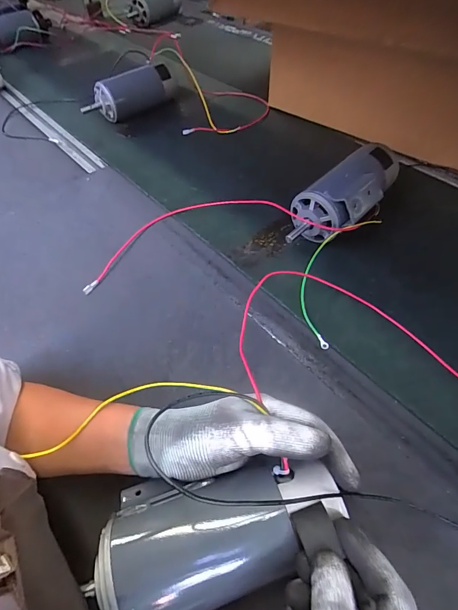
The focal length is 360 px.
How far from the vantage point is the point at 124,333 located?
463mm

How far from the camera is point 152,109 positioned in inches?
33.48

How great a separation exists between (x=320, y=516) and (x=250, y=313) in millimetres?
250

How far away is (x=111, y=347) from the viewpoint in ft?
1.48

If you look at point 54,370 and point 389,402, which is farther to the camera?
point 54,370

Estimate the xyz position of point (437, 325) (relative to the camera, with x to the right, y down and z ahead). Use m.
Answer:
(0.266, 0.026, 0.454)

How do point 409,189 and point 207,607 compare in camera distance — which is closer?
point 207,607

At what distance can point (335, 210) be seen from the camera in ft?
1.64

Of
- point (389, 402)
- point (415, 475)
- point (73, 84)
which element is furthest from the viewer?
point (73, 84)

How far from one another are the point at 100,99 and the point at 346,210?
2.109 feet

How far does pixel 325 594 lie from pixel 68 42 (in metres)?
1.56

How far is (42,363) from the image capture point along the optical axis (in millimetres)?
436

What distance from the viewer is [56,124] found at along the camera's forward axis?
2.711ft

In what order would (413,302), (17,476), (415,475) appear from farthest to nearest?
(413,302) > (415,475) > (17,476)

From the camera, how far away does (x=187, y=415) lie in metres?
0.28

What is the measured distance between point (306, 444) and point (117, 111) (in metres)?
0.87

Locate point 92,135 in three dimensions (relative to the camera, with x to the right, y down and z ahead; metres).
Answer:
(-0.307, -0.380, 0.798)

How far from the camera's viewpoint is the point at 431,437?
35.8 centimetres

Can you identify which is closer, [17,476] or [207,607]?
[17,476]

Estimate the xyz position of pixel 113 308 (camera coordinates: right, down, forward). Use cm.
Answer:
(-15.9, 0.5, 49.0)

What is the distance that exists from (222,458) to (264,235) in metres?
0.38

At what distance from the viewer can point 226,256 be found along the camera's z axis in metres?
0.53

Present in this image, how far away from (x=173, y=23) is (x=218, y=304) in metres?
1.40
